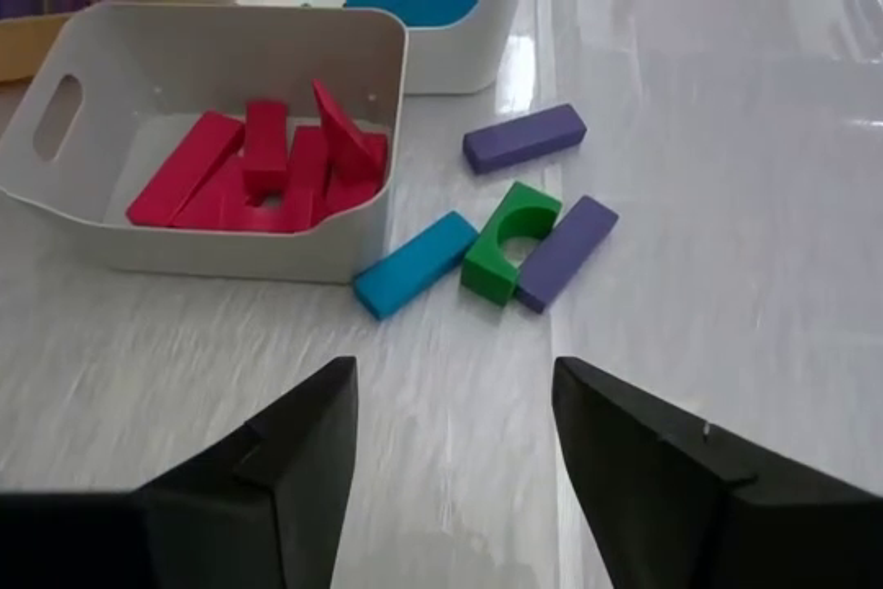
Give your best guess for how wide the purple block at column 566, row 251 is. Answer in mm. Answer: 25
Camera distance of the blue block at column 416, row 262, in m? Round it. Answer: 0.30
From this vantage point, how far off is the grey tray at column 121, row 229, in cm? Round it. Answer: 26
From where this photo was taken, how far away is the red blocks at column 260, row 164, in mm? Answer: 316
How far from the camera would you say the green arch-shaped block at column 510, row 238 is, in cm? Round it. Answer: 32
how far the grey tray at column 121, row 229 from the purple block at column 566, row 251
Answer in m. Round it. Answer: 0.23
